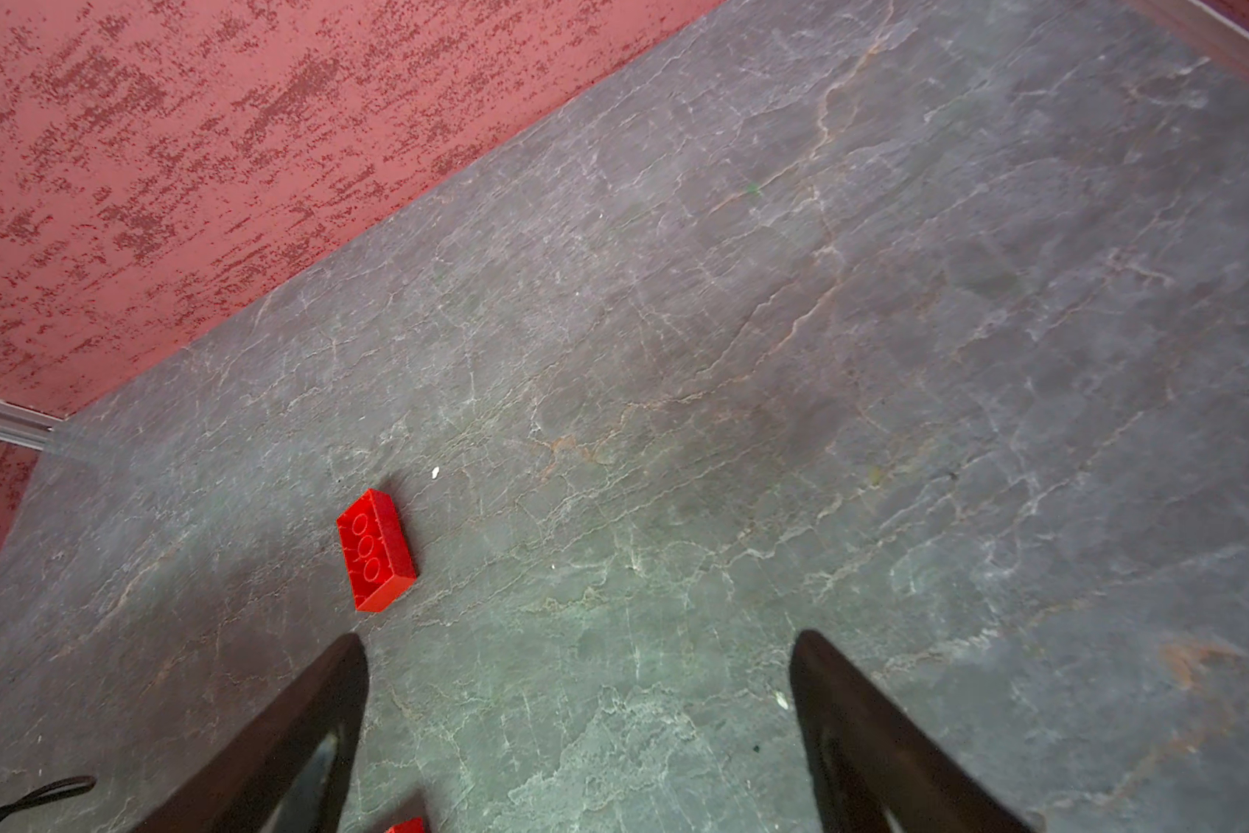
* **the red lego brick seen at 370,530 major axis length (centimeters):** 6.9
* **the red lego brick seen at 370,530 camera distance (centimeters):** 31.8
